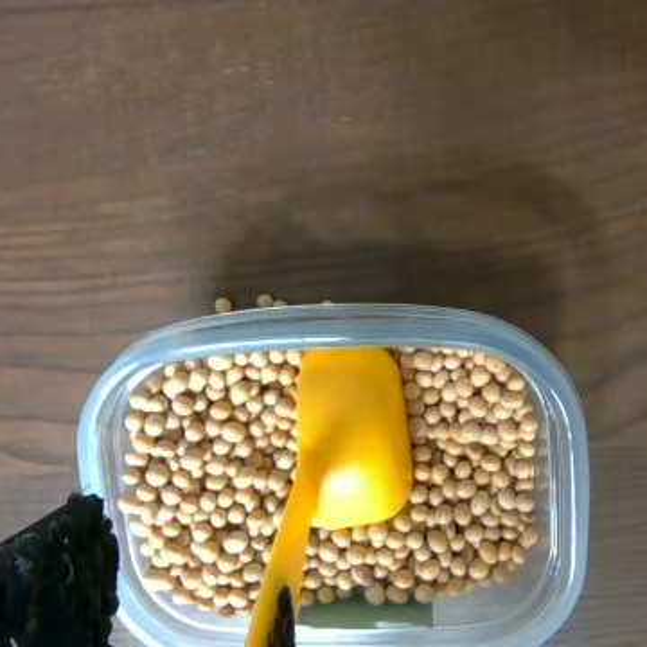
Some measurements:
Determine the axial distance between the fingertips and the scoop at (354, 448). 8 centimeters
how far sideways is the scoop from the tool tip 1 centimeter to the left
